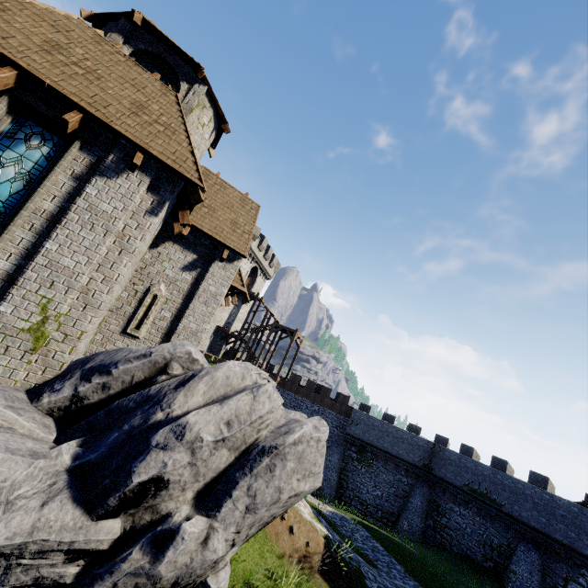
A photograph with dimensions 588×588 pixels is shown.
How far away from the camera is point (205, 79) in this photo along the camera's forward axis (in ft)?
38.9

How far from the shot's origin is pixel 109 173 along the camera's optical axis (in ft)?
22.5

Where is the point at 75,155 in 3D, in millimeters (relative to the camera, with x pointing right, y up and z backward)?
(-5010, 3175, -6750)

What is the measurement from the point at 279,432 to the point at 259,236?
116 ft

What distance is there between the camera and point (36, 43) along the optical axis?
6641 mm

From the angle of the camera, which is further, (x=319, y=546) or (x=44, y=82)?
(x=319, y=546)

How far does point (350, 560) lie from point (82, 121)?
16.5 metres

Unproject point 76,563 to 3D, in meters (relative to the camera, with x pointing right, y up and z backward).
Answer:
(-3.48, -4.32, -4.71)

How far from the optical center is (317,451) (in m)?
6.68

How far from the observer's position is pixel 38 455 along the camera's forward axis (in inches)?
189

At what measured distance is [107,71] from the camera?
305 inches

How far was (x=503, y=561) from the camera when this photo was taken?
2112cm

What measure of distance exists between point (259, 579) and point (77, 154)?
1223 cm

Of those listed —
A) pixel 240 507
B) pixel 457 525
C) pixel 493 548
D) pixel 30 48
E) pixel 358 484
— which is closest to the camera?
pixel 240 507

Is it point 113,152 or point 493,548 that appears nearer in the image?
point 113,152

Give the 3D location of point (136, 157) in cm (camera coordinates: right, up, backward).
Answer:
(-364, 316, -680)

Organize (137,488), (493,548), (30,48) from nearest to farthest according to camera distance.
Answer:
(137,488)
(30,48)
(493,548)

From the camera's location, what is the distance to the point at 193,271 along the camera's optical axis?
10.8 m

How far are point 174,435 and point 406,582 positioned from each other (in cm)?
1626

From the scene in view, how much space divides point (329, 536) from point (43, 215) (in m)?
14.3

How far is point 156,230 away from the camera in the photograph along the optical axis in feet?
29.6

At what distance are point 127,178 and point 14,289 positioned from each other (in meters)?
3.34

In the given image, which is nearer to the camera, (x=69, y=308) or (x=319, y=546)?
(x=69, y=308)
